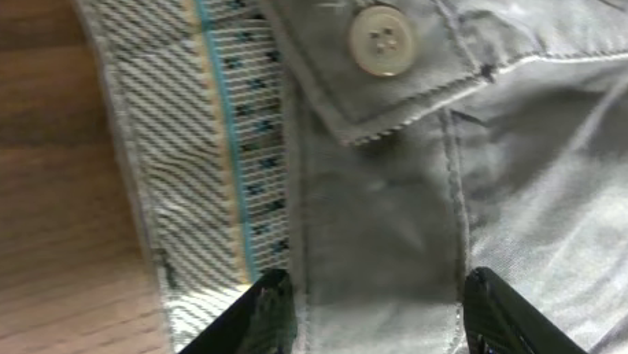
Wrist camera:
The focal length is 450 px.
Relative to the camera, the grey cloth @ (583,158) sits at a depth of 121 millimeters.
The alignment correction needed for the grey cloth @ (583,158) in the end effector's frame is 56 millimeters to the right and 13 millimeters up.
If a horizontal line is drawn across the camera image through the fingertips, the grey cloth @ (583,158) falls above it.
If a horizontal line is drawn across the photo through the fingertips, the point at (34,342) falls below it.
